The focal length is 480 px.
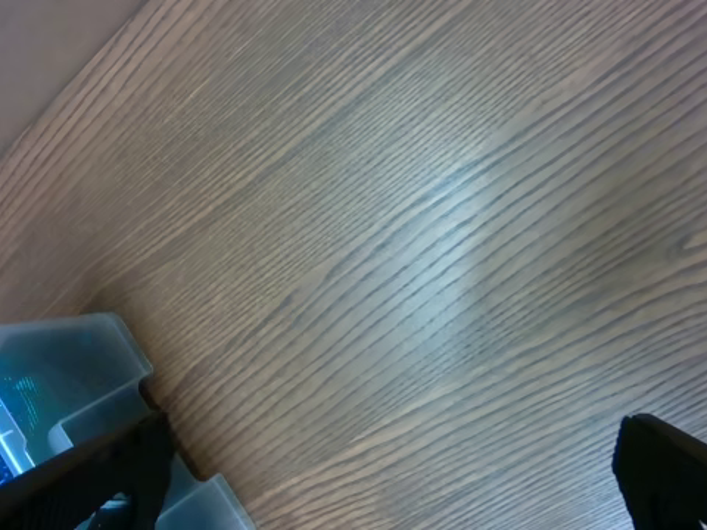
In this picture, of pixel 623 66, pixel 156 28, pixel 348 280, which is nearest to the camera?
pixel 623 66

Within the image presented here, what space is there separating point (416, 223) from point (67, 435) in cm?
27.5

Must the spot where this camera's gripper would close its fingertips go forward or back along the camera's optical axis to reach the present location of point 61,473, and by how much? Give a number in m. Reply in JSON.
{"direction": "back", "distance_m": 0.025}

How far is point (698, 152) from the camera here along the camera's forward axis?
280 mm

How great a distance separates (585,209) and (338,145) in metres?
0.179

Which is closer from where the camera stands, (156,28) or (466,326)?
(466,326)

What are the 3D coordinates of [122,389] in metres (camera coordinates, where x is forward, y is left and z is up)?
(0.401, 0.185, -0.101)

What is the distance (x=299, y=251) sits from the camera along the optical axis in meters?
0.371

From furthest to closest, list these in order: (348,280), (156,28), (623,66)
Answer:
1. (156,28)
2. (348,280)
3. (623,66)

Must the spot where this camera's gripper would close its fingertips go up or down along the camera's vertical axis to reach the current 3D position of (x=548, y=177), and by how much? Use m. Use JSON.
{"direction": "up", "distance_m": 0.093}

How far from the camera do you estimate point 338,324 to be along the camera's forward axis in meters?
0.367

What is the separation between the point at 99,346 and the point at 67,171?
15.5 cm

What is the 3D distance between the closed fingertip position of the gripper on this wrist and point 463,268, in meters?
0.251

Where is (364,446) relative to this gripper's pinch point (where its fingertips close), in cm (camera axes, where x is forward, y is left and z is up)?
(27.7, -0.2, -10.7)

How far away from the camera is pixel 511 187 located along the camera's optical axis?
0.317 metres

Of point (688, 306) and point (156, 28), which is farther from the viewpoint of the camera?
point (156, 28)

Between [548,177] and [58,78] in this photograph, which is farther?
[58,78]

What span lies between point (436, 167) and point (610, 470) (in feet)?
0.798

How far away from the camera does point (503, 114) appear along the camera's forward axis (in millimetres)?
314

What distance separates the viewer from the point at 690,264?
28.8 centimetres

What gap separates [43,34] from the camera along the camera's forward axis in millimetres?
376

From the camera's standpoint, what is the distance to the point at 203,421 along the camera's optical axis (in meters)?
0.415

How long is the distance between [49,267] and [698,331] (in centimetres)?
52.1

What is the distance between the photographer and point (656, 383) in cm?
30.1

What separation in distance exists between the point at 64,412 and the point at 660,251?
0.413 m

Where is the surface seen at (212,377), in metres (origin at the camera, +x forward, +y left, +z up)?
(0.407, 0.115, -0.094)

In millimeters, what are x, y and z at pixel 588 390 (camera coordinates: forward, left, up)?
(315, -162, -87)
